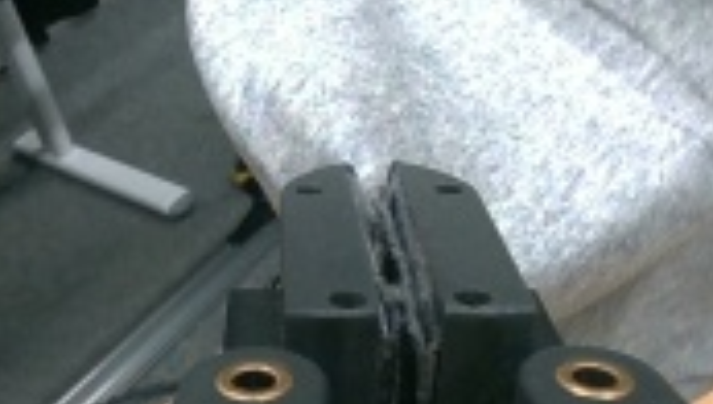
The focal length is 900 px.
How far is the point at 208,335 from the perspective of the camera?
1441 mm

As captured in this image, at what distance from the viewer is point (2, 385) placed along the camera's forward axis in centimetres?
141.0

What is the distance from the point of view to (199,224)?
166.7 centimetres

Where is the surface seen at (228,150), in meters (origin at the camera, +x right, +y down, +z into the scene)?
(-0.264, -0.103, 1.837)

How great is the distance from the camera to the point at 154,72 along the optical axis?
213.9 centimetres

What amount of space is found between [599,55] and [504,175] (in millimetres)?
34

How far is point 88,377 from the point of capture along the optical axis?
1403 mm

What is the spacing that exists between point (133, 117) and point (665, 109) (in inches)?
75.52

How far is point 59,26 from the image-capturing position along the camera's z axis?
94.47 inches

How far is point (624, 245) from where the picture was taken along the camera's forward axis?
0.156 metres

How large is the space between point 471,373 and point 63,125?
6.093ft

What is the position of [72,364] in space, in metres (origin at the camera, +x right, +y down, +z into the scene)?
(-0.466, 0.267, 1.428)

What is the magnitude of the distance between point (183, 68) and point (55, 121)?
42.0cm

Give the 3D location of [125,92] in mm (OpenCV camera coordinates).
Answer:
(-542, -253, 2088)

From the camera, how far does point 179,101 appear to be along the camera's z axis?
6.629ft

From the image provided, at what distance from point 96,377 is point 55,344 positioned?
0.403 ft

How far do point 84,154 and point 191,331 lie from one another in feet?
1.862

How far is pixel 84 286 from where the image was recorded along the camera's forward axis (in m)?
1.573
